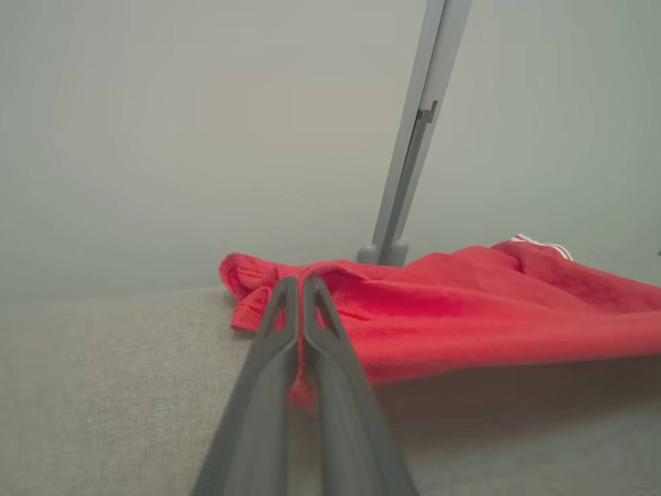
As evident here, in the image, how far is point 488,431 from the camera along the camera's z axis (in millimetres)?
197

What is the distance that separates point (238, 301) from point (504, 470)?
20.6cm

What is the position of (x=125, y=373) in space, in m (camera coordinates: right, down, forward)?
(-0.133, 0.081, 0.203)

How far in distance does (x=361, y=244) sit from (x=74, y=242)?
0.481m

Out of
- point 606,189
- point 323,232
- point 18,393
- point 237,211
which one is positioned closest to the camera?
point 18,393

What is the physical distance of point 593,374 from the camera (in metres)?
0.252

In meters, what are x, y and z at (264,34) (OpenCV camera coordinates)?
(-0.086, -0.276, 0.433)

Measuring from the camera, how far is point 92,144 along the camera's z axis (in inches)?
16.25

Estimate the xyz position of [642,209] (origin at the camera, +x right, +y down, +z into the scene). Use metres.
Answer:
(0.828, -0.101, 0.917)

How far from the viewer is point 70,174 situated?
16.43 inches

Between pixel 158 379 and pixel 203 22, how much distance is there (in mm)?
413

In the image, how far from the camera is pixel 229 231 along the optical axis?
543 millimetres

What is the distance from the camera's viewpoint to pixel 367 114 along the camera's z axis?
21.29 inches

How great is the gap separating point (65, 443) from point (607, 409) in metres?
0.333

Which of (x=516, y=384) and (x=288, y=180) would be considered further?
(x=288, y=180)

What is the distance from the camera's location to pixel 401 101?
1.815 ft

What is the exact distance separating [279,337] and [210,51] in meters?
0.454

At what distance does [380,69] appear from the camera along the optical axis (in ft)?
1.687

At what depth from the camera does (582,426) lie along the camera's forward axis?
0.209 metres

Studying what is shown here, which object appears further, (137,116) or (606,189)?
(606,189)

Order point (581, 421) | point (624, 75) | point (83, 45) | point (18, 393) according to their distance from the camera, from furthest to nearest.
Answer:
point (624, 75) → point (83, 45) → point (581, 421) → point (18, 393)

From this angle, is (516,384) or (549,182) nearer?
(516,384)

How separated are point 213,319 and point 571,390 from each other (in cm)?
26.5
